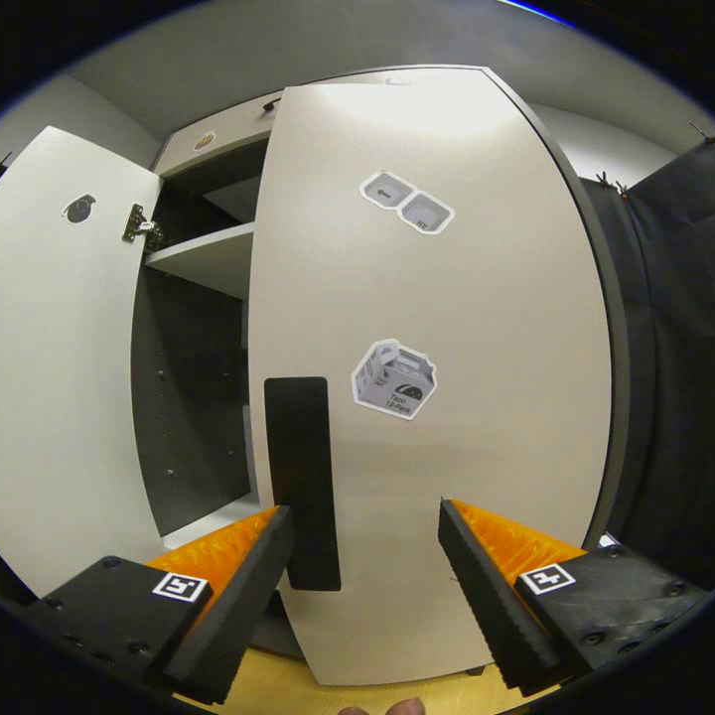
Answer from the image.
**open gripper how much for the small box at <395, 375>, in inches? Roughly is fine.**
approx. 2 in

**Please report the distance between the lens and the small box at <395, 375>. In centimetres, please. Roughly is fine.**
approx. 20 cm

